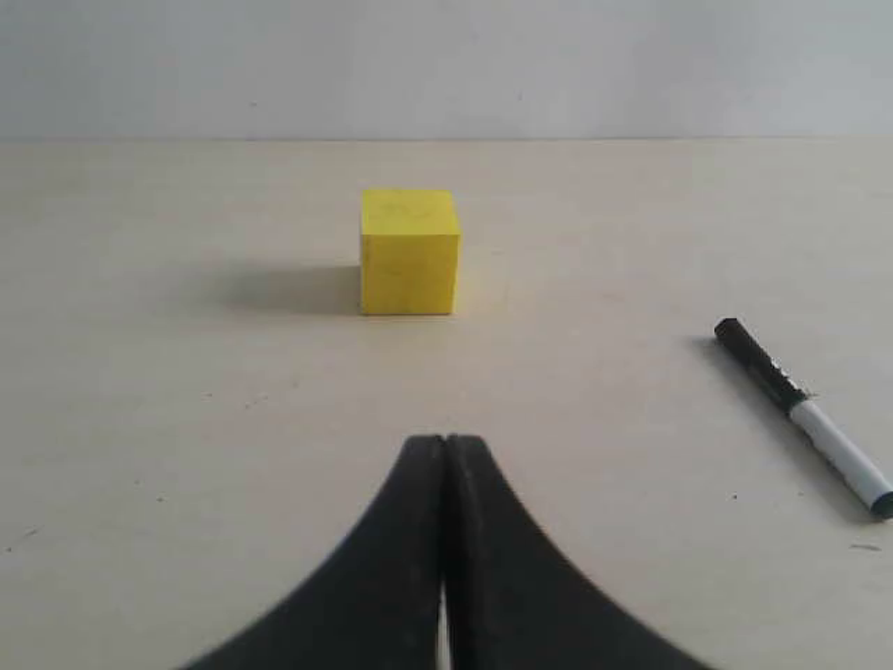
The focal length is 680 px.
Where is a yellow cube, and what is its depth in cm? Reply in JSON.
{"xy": [409, 250], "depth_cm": 41.0}
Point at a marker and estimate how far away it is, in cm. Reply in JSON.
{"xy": [804, 416], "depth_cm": 38.0}
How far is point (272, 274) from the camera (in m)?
0.478
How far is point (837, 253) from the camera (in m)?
0.559
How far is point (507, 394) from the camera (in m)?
0.392
